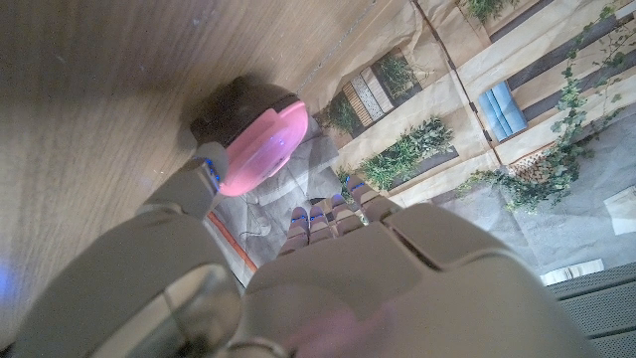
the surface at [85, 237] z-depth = 0.22 metres
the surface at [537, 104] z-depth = 0.50 metres
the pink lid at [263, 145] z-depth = 0.17 metres
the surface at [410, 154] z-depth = 0.63 metres
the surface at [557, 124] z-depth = 0.50 metres
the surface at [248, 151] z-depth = 0.16 metres
